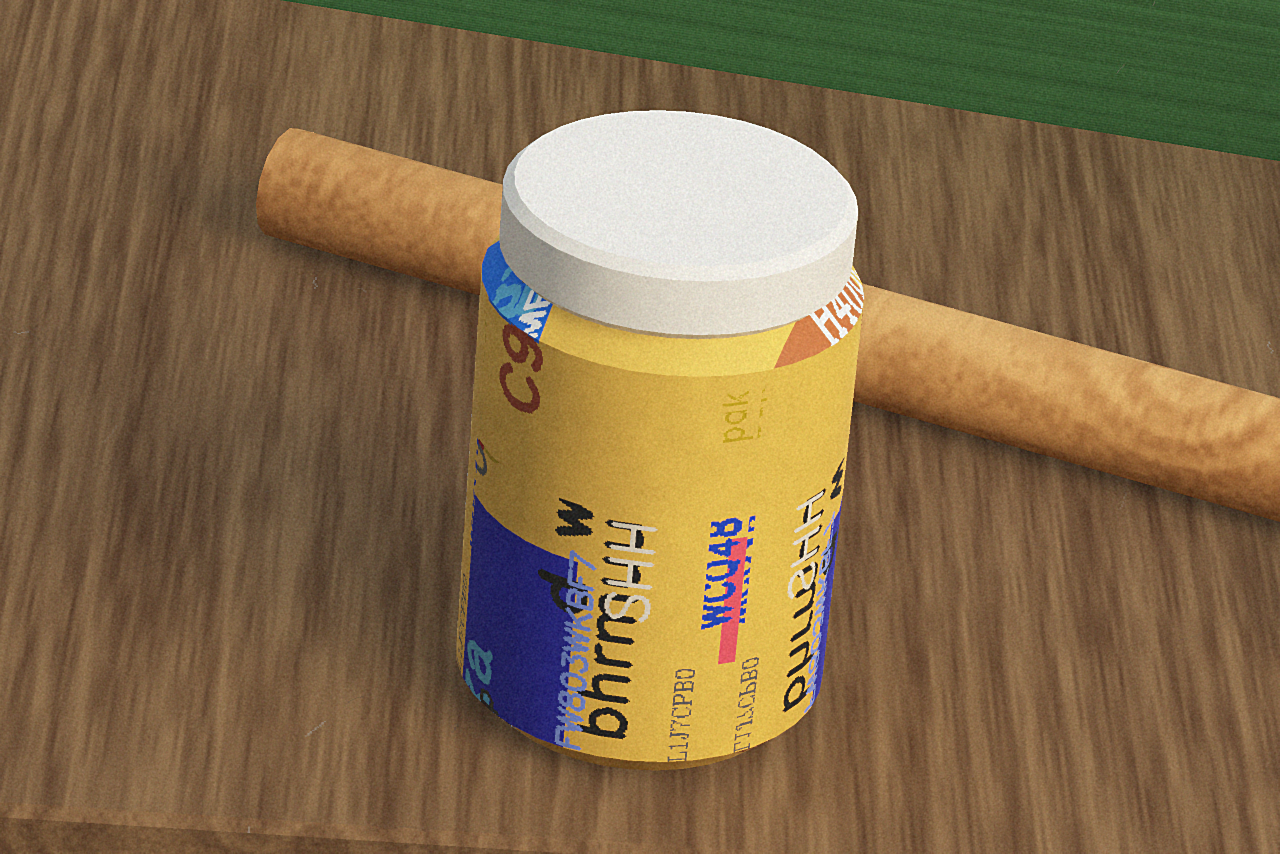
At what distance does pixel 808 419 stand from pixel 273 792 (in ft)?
0.40

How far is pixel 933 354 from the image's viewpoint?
3.526 feet

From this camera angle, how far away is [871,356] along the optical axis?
107.9 centimetres

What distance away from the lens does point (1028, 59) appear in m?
1.21

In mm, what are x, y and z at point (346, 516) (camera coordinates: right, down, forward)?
(-60, 18, 1040)

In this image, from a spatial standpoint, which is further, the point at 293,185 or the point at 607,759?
the point at 293,185

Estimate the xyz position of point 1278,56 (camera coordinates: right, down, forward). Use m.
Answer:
(0.150, -0.087, 1.200)

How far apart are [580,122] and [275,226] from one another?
0.604ft

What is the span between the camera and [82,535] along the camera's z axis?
102.6 centimetres

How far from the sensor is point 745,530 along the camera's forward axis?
939 mm

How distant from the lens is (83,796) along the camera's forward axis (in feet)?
3.11

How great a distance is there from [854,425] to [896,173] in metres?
0.12

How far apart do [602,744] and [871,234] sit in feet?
0.78

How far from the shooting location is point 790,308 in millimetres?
923

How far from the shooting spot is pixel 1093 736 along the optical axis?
99.0 centimetres

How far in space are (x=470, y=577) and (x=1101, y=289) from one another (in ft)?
0.77

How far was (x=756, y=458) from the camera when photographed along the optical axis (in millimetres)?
932

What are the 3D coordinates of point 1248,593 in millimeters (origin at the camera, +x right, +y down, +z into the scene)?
(124, 34, 1041)

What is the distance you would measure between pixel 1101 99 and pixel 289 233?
0.686 feet

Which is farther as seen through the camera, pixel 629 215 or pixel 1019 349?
pixel 1019 349

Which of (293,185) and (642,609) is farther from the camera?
(293,185)
